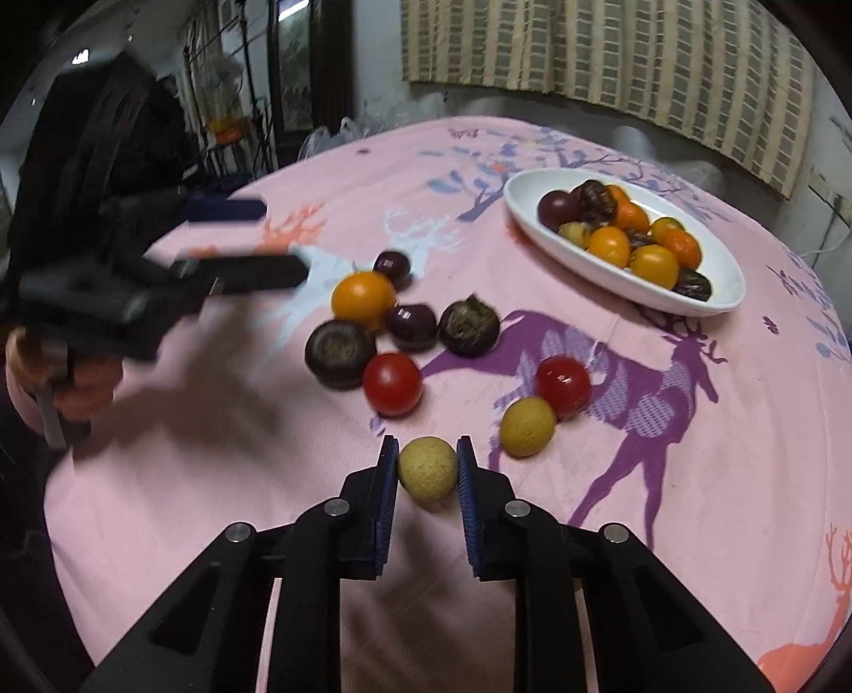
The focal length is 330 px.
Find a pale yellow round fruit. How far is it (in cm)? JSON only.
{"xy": [427, 468], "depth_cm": 10.4}
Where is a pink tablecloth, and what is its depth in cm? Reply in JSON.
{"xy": [693, 480], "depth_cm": 12.5}
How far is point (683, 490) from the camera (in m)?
0.123
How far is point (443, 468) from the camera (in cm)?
10.5
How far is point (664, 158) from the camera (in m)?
0.663
